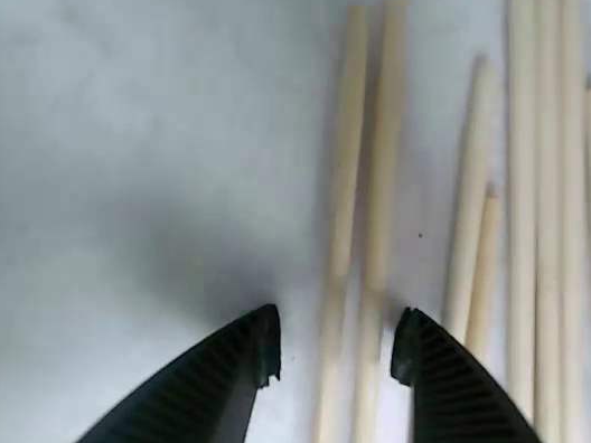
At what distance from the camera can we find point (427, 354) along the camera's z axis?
10.9 centimetres

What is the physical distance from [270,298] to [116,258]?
0.044 m

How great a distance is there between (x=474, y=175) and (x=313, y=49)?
5.7cm

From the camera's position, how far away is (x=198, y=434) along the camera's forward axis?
3.42 inches

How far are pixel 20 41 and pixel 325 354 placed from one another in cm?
11.5

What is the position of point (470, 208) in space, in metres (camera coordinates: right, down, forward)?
(0.050, -0.004, 0.144)

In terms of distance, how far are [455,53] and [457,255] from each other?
57 mm

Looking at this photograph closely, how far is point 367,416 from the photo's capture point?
0.498 ft

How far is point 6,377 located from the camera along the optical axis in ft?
0.464

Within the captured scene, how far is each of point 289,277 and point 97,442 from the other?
72 millimetres

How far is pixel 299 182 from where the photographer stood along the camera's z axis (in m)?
0.141

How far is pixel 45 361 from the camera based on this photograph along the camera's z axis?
14.2 cm

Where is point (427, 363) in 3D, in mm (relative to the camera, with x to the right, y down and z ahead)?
(28, 30, 106)

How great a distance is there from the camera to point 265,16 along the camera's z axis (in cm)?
13.2

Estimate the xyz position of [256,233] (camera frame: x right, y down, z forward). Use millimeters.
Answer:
(-11, 3, 142)

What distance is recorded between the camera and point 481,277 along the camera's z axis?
0.150 meters

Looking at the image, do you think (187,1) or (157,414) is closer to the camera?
(157,414)

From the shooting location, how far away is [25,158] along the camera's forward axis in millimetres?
131

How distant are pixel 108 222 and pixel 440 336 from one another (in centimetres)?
9.0

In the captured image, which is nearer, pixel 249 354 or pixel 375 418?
pixel 249 354
